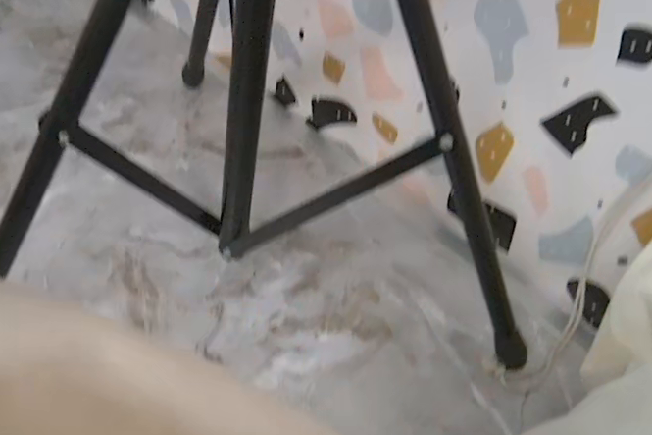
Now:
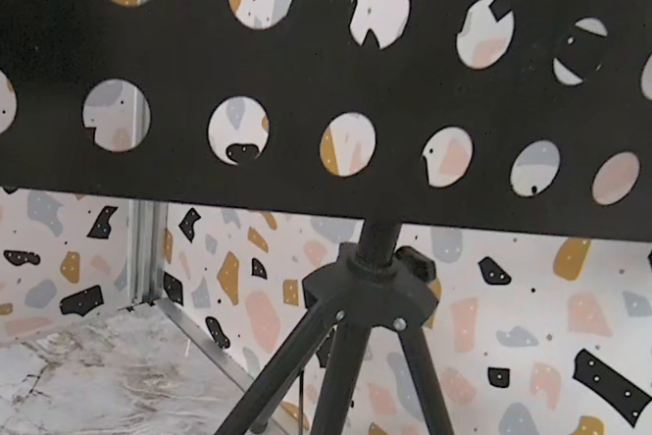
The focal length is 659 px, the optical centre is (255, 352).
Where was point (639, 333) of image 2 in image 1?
out of view
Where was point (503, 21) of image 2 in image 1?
out of view
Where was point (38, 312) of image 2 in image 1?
out of view
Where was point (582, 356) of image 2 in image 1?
out of view
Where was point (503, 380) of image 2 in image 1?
out of view
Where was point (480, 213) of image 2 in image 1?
out of view
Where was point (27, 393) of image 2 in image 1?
out of view
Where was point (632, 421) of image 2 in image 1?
out of view
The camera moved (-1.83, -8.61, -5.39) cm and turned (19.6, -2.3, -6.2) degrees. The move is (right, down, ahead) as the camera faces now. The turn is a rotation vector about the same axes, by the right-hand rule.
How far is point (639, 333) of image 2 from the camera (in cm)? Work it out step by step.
In image 1: out of view, so can't triangulate
Depth by eye ≈ 41.5 cm
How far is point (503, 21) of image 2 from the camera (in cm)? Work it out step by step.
In image 1: out of view, so can't triangulate
Depth by eye ≈ 24.1 cm
